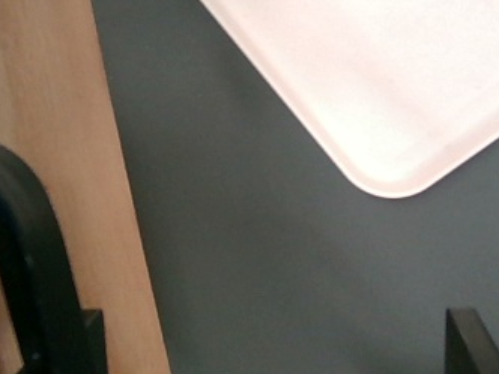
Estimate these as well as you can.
fingertips to the thin black bar handle at pixel (0, 256) under 7 inches?
Yes
